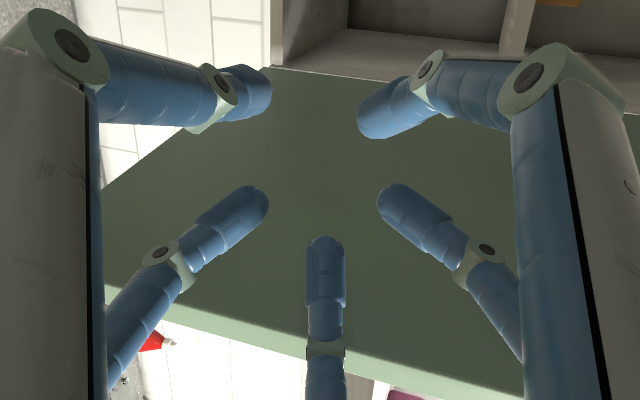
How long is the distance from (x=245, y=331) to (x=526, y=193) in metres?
0.206

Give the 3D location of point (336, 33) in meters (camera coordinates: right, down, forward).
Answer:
(0.026, -0.261, 0.775)

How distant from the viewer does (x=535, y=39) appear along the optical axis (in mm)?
748

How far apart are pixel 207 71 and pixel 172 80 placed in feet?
0.067

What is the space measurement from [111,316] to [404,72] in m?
0.513

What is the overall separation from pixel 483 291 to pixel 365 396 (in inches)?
46.07

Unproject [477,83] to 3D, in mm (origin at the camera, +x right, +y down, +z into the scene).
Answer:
(30, -22, 95)

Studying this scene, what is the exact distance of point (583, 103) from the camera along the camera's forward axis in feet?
0.222

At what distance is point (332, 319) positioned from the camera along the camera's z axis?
172 millimetres

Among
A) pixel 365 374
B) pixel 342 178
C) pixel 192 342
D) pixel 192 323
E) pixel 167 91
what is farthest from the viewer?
pixel 192 342

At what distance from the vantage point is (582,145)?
2.45 inches

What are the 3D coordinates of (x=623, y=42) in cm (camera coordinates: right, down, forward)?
(43.8, -22.7, 71.5)

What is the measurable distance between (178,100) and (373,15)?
30.23 inches

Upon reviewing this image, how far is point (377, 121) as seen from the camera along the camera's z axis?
0.148 metres

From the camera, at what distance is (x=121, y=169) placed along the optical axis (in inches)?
44.22

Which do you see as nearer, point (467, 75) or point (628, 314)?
point (628, 314)

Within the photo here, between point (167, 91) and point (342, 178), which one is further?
point (342, 178)

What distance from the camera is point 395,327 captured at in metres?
0.243

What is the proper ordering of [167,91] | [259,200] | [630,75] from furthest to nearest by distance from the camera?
1. [630,75]
2. [259,200]
3. [167,91]

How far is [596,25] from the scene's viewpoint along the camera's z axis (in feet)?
2.349

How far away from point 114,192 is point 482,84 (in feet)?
0.984

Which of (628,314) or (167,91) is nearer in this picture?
(628,314)

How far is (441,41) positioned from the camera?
0.766 m
